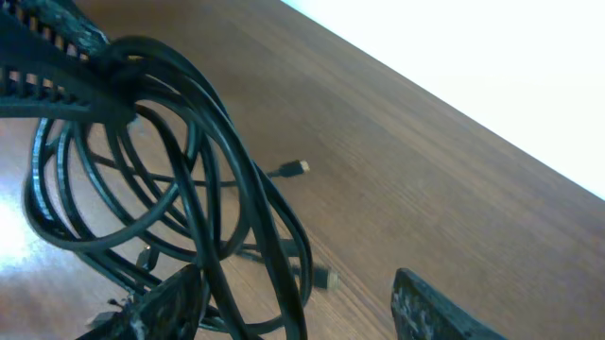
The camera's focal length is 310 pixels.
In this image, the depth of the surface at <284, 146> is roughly 50 centimeters.
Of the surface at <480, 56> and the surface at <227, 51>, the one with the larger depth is the surface at <227, 51>.
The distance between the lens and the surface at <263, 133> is 51 centimeters.
